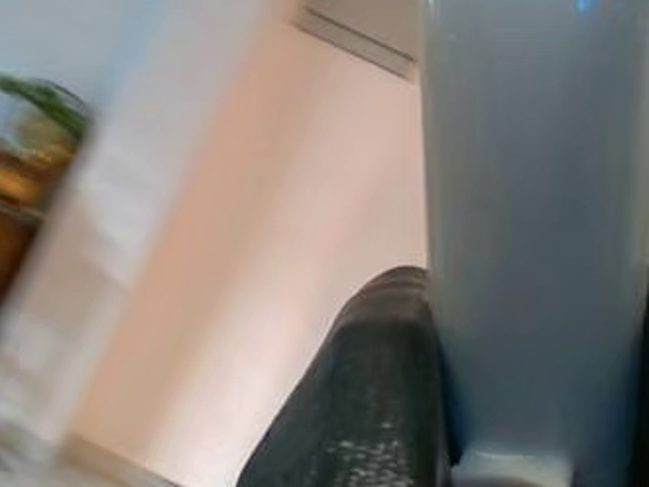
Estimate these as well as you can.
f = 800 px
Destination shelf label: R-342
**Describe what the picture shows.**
A blurry, tilted indoor view shows a pale pinkish wall, a large translucent grey-blue upright shape on the right, a dark rounded object beside it, and something green and brown at the left edge.

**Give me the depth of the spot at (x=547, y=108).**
66 mm

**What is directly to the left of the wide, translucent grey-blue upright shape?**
A dark, rounded object is next to it on the left, near the bottom of the picture.

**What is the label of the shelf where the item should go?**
R-342

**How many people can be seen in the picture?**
None

